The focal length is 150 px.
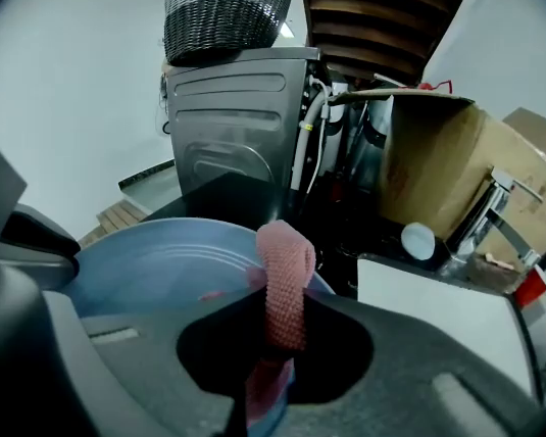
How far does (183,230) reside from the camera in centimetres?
14.0

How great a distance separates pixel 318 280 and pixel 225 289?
8.1 cm

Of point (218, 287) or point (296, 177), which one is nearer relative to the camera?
point (218, 287)

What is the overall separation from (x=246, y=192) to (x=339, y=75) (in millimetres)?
1199

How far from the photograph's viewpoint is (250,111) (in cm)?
35.5

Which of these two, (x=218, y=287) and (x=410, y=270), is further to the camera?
(x=410, y=270)

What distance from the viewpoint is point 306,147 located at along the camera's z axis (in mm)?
364

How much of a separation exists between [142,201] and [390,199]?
5.762 ft

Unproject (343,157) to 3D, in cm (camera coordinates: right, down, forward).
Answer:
(64.7, -56.0, 128.9)

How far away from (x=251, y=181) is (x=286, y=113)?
0.192m

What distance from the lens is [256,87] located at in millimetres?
314

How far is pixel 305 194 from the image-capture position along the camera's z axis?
284mm

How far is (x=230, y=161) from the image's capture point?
0.467m

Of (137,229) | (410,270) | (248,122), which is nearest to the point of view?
(137,229)

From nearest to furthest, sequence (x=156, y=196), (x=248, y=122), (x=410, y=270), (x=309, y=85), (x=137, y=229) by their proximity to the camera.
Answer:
(x=137, y=229), (x=410, y=270), (x=309, y=85), (x=248, y=122), (x=156, y=196)

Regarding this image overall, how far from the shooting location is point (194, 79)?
0.350m

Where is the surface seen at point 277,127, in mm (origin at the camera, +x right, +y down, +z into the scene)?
(9, -230, 355)

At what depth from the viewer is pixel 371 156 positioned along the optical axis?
986 millimetres

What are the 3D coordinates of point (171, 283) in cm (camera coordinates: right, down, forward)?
(-9.4, 6.1, 12.6)

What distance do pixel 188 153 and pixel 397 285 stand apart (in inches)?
26.98

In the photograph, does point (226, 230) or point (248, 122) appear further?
point (248, 122)

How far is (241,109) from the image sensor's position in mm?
361

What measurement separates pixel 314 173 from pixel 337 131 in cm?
83.4
